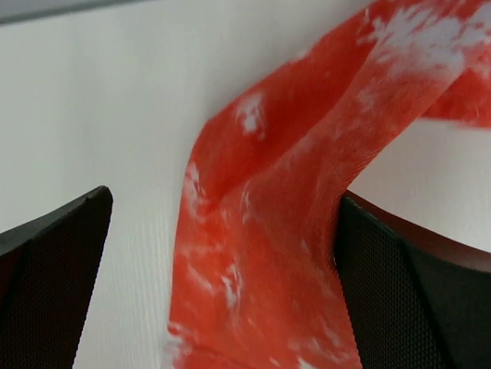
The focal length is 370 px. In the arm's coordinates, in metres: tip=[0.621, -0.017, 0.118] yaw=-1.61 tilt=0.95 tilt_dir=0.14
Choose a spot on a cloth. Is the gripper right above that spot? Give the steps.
Cloth: pixel (280, 259)
Spot straight below the gripper: (247, 181)
Offset right in the image ~ 0.025 m
Offset up in the image ~ -0.030 m
Image right, in the arm's axes = (cos(yaw), sin(yaw)) = (cos(-1.61), sin(-1.61)) = (-0.039, -0.999)
Image up, in the arm's axes = (-sin(yaw), cos(yaw)) = (0.999, -0.039)
Move = offset right * image right + offset up * image up = 0.025 * (-0.039, -0.999) + (-0.030) * (0.999, -0.039) = (-0.031, -0.024) m
Goal = tip + move = (0.621, -0.017) + (-0.031, -0.024) = (0.590, -0.041) m
Length of the move = sqrt((-0.031)**2 + (-0.024)**2) = 0.039 m
Lined up (within 0.02 m)? 0.039 >= 0.02, so no
